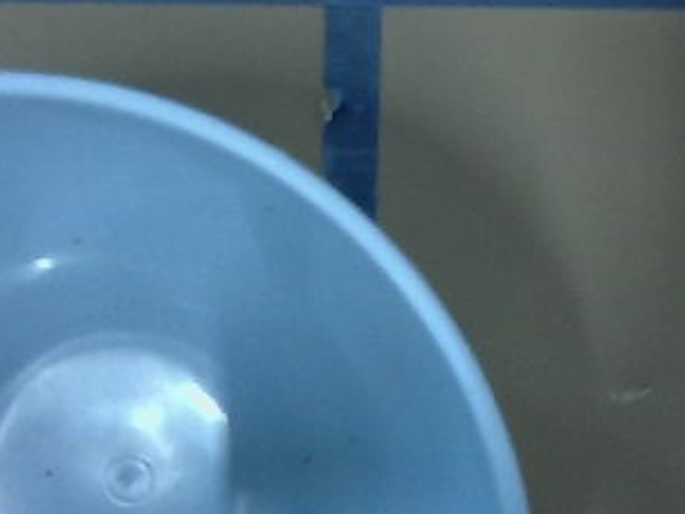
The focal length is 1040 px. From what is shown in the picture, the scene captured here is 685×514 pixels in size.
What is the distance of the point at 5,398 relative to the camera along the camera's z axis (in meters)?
0.185

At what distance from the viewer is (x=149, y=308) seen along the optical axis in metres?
0.179

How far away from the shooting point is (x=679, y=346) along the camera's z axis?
0.596ft

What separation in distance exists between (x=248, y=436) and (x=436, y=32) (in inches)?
3.04

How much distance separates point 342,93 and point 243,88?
0.017 m

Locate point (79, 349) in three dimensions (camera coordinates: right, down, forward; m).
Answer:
(-0.045, 0.016, 0.184)

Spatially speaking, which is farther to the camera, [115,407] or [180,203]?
[115,407]

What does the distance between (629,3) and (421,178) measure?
48 mm

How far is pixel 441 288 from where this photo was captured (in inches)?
7.25

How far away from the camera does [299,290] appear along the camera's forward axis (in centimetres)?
16.9

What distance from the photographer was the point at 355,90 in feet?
0.599

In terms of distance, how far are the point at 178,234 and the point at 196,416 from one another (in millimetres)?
34

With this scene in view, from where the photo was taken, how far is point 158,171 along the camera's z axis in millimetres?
162

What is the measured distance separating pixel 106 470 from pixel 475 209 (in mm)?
79

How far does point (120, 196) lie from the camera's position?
16.6 cm

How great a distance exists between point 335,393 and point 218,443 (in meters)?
0.025

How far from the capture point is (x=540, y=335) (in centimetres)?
18.3

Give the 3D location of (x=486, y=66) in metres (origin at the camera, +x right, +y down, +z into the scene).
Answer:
(0.025, -0.034, 0.180)

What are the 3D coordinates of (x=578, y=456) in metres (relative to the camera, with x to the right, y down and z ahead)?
(0.042, 0.036, 0.185)
